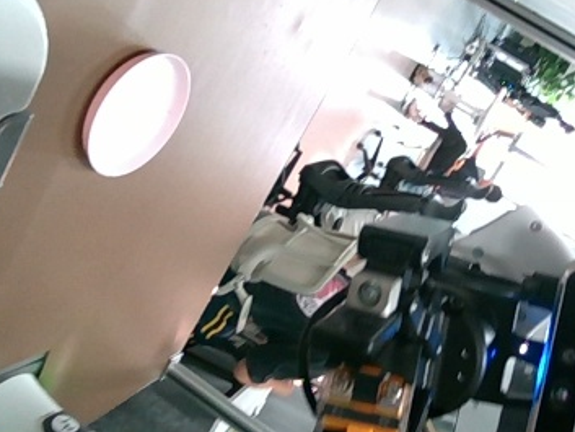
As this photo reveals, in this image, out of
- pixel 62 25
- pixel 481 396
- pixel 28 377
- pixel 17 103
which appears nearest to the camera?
pixel 481 396

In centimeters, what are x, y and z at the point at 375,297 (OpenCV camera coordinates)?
(4.7, 4.3, 32.9)

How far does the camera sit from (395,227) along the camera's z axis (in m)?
0.349

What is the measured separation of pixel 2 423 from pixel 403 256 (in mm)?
818

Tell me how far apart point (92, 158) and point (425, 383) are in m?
0.626

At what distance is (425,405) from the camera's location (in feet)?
1.155

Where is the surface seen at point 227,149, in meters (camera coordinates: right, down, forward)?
(-0.112, -0.128, 1.245)

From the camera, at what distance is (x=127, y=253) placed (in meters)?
1.137

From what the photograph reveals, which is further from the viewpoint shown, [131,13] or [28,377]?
[28,377]

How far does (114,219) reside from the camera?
1.031m

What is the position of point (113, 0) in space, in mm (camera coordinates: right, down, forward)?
(-194, -244, 748)

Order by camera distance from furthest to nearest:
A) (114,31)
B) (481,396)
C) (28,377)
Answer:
(28,377), (114,31), (481,396)

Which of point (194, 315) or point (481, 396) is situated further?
point (194, 315)

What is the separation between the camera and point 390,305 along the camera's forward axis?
32.5 cm

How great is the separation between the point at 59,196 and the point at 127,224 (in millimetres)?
205

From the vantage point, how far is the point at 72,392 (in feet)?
4.177

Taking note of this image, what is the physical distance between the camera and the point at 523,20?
52.13 inches

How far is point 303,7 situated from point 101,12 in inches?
20.43

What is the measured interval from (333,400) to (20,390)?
2.600 feet

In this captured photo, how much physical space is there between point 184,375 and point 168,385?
48 mm

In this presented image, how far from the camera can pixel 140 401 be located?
1.640m

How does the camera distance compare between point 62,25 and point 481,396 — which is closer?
point 481,396

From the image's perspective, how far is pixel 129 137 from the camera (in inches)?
36.19
